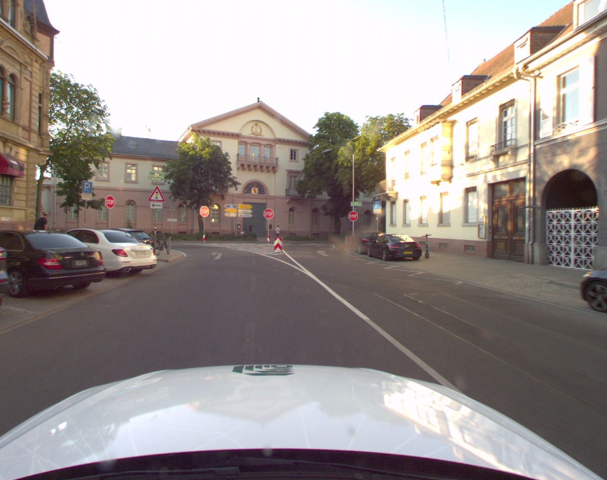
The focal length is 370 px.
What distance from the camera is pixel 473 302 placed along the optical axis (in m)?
8.59

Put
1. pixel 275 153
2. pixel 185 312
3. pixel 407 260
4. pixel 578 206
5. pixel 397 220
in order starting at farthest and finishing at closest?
pixel 275 153, pixel 397 220, pixel 407 260, pixel 578 206, pixel 185 312

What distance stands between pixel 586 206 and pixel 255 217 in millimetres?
36744

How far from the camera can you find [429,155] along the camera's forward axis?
2403 cm

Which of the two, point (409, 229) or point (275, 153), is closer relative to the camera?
point (409, 229)

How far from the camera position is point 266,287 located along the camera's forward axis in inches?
374

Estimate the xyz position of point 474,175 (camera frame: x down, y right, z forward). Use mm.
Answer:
(-3413, 8797, 20521)

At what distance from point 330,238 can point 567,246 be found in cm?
3235

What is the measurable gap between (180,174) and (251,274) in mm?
28084

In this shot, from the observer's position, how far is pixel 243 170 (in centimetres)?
4684

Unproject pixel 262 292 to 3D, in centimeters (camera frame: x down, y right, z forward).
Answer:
(123, -102, 882)

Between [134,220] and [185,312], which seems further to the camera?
[134,220]

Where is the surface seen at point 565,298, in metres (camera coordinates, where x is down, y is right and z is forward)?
(1.34, 6.15, 9.73)

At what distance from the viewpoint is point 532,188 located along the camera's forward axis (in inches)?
650

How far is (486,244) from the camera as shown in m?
19.6

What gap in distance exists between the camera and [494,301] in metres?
8.89

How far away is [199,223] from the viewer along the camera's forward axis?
4398cm

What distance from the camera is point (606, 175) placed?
13.4m

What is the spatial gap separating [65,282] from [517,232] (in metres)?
18.1

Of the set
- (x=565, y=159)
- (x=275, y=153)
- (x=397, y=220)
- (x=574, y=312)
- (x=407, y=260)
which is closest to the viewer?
(x=574, y=312)

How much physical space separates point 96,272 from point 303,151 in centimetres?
4532

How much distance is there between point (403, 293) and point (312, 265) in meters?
6.85

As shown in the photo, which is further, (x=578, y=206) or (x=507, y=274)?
(x=578, y=206)
